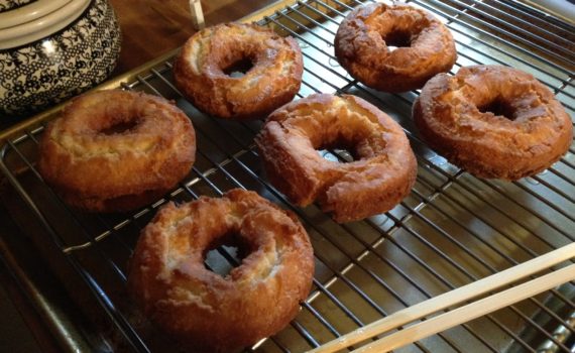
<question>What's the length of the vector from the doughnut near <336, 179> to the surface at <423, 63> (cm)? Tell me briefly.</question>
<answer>Roughly 10.9 centimetres in a straight line.</answer>
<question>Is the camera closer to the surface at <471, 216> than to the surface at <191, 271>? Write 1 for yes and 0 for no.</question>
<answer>0</answer>
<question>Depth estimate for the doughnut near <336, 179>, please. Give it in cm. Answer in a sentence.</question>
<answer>The doughnut near <336, 179> sits about 42.5 centimetres away.</answer>
